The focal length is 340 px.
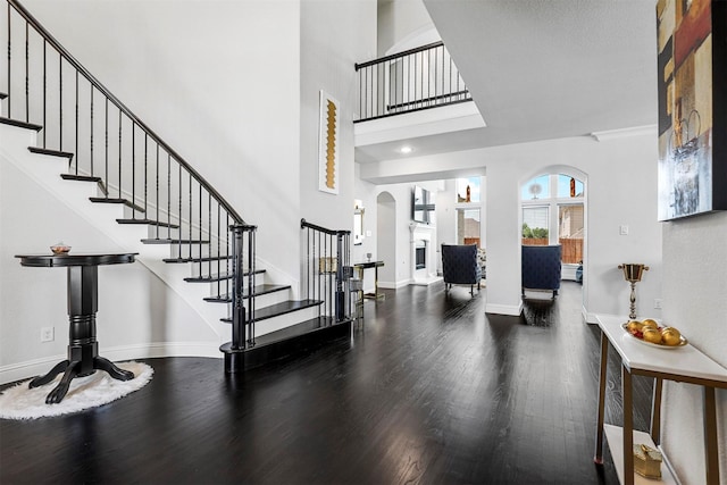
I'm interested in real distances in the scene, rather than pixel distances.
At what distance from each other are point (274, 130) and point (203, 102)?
1031mm

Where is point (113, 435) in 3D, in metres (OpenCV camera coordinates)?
(-1.41, 1.08, 1.88)

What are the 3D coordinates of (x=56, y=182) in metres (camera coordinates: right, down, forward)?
(-2.53, -0.50, 2.77)

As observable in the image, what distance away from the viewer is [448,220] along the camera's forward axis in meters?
10.7

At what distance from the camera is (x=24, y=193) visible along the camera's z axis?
8.63 ft

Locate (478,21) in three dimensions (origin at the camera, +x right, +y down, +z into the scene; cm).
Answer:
(79, -152, 231)

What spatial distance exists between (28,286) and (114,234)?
0.69m

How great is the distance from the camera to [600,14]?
2.18 m

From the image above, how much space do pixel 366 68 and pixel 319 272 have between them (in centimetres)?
379

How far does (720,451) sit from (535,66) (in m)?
2.80

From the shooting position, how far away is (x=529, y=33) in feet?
7.91

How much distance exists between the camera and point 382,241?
798 centimetres

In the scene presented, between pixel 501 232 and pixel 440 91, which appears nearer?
pixel 501 232

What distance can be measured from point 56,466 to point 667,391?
2983 mm

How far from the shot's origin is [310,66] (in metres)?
4.19

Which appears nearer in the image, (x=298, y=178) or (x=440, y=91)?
(x=298, y=178)

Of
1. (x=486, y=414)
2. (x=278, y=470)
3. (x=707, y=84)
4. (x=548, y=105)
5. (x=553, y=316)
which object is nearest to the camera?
(x=707, y=84)

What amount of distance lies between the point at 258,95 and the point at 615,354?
4.78 meters

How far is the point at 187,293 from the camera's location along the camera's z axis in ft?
10.3

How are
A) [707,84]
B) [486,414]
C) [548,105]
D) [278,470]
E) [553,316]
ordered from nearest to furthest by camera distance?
[707,84] → [278,470] → [486,414] → [548,105] → [553,316]

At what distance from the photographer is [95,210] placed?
295cm

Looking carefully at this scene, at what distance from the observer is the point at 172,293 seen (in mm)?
3186

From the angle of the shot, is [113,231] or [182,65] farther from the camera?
[182,65]
